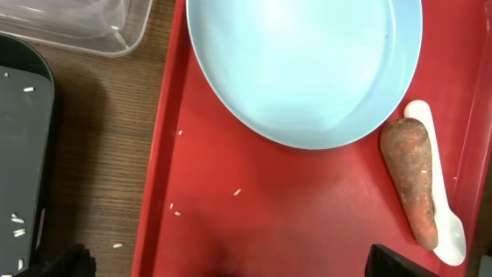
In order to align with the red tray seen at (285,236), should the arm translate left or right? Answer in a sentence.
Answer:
With the gripper as reference, the red tray seen at (285,236) sits to the right.
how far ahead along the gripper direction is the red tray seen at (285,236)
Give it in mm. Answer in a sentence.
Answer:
Counting only the direction the gripper points, the red tray seen at (285,236) is ahead of the jaw tips by 107 mm.
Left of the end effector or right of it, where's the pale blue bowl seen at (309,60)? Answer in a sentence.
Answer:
Compared with the jaws, the pale blue bowl seen at (309,60) is off to the right.
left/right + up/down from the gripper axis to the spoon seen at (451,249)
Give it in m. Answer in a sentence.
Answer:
The alignment correction needed for the spoon seen at (451,249) in the gripper's frame is 0.205 m to the right and 0.117 m down.
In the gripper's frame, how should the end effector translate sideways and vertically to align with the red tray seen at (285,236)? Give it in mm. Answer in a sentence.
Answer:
Aligning the claw with the red tray seen at (285,236) in the tool frame takes 45 mm to the right and 84 mm down.
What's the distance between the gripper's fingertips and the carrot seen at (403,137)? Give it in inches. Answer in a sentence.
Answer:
The Euclidean distance from the gripper fingertips to the carrot seen at (403,137) is 7.3 in.
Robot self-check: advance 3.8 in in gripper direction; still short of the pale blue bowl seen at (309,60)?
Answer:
Yep
